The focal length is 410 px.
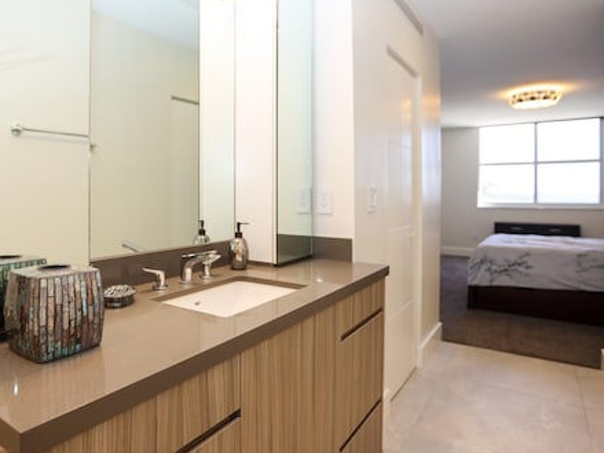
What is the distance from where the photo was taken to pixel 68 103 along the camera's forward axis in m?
1.12

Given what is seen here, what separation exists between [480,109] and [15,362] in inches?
261

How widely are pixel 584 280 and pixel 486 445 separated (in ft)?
8.87

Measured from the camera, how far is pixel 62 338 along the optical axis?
71 centimetres

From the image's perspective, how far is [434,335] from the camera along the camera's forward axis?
3.38 m

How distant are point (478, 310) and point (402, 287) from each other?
228 centimetres

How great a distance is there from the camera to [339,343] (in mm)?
1354

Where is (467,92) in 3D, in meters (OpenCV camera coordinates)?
(1.94, -1.62, 5.24)

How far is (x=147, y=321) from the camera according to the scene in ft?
3.15

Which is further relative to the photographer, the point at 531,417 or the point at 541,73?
the point at 541,73

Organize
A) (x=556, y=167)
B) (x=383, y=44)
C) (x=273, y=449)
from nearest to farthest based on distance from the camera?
(x=273, y=449)
(x=383, y=44)
(x=556, y=167)

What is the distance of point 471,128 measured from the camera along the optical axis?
26.3 ft

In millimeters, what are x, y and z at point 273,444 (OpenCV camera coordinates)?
(-77, 532, 1039)

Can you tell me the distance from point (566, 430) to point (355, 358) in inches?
59.4

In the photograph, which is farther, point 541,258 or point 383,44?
point 541,258

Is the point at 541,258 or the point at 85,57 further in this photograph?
the point at 541,258

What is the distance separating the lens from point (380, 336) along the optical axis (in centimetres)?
173

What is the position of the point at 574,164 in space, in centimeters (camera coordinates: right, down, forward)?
(436, -103, 739)

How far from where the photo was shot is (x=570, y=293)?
4.23 meters

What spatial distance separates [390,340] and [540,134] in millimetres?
6564

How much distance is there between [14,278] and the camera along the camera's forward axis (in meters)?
0.71

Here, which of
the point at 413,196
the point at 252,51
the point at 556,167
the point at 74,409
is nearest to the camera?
the point at 74,409

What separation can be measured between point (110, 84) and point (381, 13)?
1.53 meters
